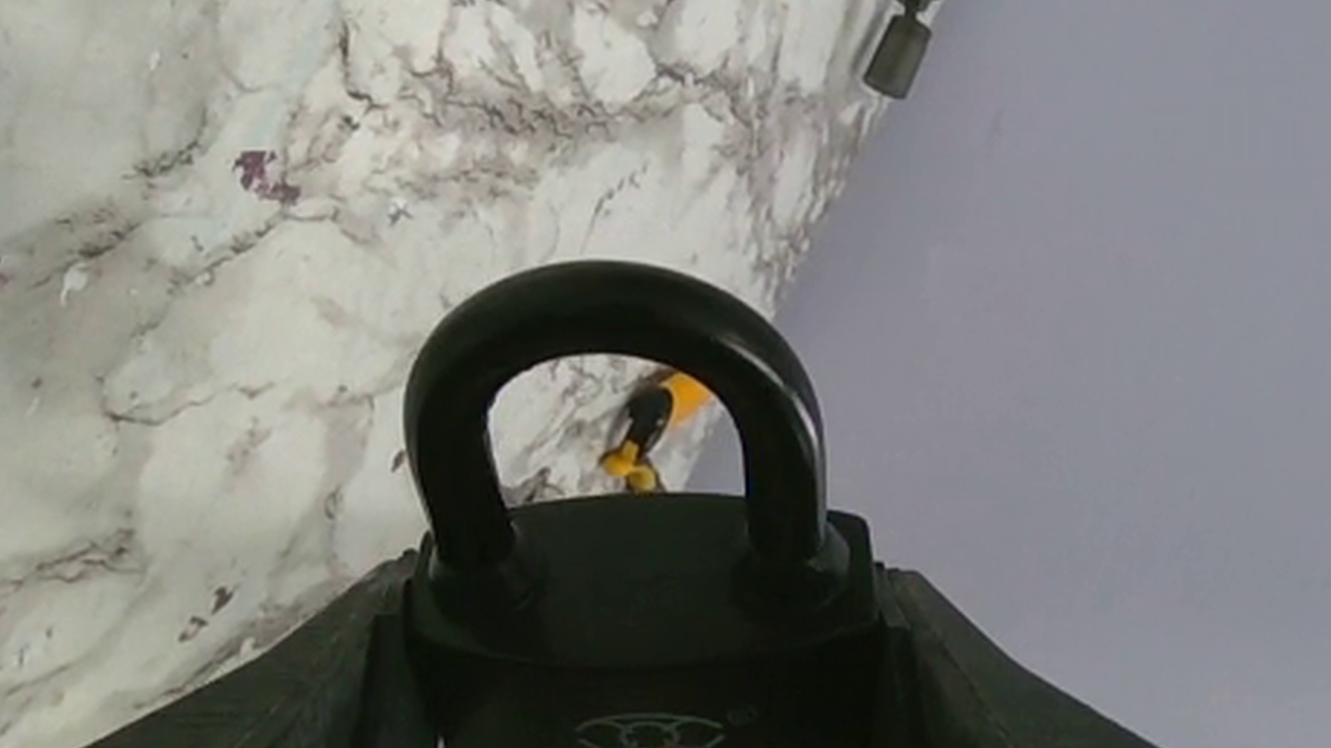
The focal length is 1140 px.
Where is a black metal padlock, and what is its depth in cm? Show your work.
Pixel: (648, 668)
Edge pixels: (416, 569), (877, 569)
Apparent size = 877 − 416 = 461 px
True size ≈ 5.3 cm
Distance from the camera = focal length × true size ÷ apparent size = 1140 × 5.3 ÷ 461 = 13.1 cm
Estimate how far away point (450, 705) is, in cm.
12.8
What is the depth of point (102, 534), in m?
0.26
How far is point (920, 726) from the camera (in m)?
0.10
